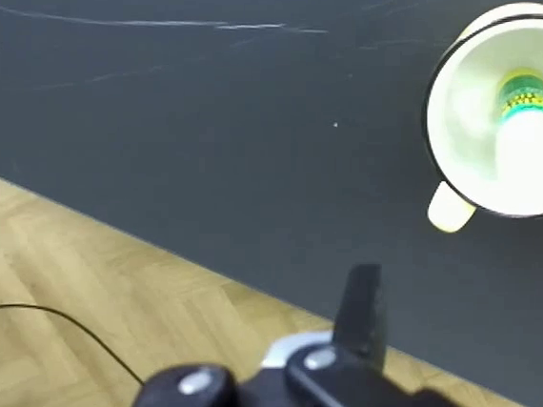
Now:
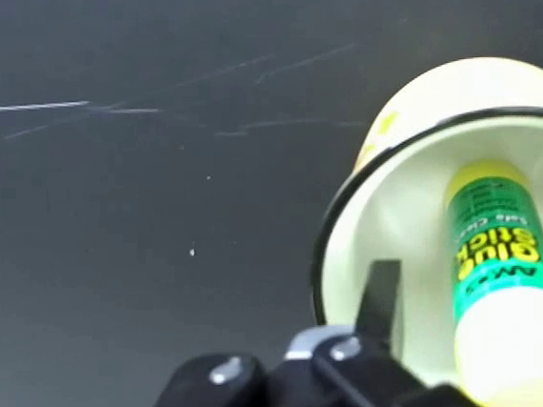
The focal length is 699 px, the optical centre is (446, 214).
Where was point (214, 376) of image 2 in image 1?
on the gripper
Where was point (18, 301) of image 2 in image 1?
[226, 153]
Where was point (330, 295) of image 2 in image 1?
[433, 115]
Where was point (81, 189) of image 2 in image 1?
[273, 80]
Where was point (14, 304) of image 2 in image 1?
[223, 155]
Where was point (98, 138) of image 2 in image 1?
[287, 47]
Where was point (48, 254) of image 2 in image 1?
[248, 122]
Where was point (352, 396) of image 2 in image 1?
on the gripper
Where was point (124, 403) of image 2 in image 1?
[282, 228]
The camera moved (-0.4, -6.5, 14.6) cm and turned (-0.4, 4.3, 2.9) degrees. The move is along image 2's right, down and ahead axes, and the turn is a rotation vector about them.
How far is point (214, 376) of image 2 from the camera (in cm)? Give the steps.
In image 1: it moves with the camera, so can't triangulate
Depth by eye: about 10.7 cm
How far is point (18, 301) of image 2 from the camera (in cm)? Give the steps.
In image 1: (226, 153)
Lens distortion: small
With the camera's turn undone = (226, 153) rotated by (0.4, -4.3, -2.9) degrees = (164, 159)
Disparity in x = 164 - 18 = 146 px
Pixels from centre = 164 - 446 = -282 px
Depth = (focal length * move right - pixels from centre * move ahead) / disparity = (699 * (-0.4) - (-282) * 14.6) / 146 = (-279.6 - (-4117.2)) / 146 = 3837.6 / 146 = 26.3 cm
